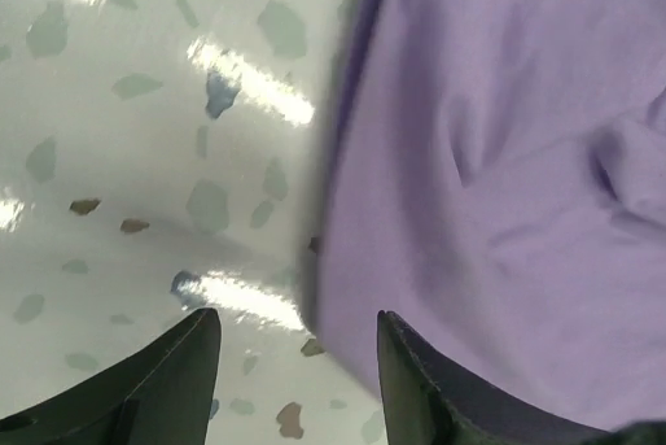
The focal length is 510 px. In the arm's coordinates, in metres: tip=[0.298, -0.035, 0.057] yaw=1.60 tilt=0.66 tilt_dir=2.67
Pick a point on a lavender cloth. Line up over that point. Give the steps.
Lavender cloth: at (530, 200)
Where the gripper would land: (257, 269)
Error right in the picture ~ 0.124 m
Error up in the picture ~ 0.018 m
Picture right, in the arm's axes = (cos(yaw), sin(yaw)) = (cos(1.60), sin(1.60)) = (-0.029, 1.000)
Picture up, in the arm's axes = (-sin(yaw), cos(yaw)) = (-1.000, -0.029)
Move = error right * picture right + error up * picture up = 0.124 * (-0.029, 1.000) + 0.018 * (-1.000, -0.029) = (-0.022, 0.123) m
New position = tip + move = (0.298, -0.035) + (-0.022, 0.123) = (0.276, 0.088) m
Length of the move = sqrt((-0.022)**2 + 0.123**2) = 0.125 m
Lined up before the move (within 0.02 m)? 0.125 >= 0.02, so no
